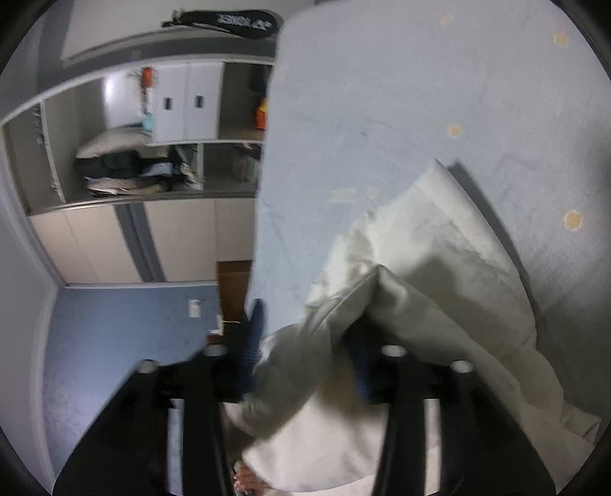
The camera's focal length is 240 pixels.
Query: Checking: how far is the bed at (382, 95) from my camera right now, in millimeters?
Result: I'd say 201 millimeters.
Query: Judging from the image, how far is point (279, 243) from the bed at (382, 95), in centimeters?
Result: I'd say 50.0 centimeters.
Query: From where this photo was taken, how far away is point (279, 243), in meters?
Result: That's 0.654 meters.
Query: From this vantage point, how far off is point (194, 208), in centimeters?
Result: Roughly 143.2 centimeters.
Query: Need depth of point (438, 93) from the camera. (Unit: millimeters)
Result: Depth: 136 millimeters.
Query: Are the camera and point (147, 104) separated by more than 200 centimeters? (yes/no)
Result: No.
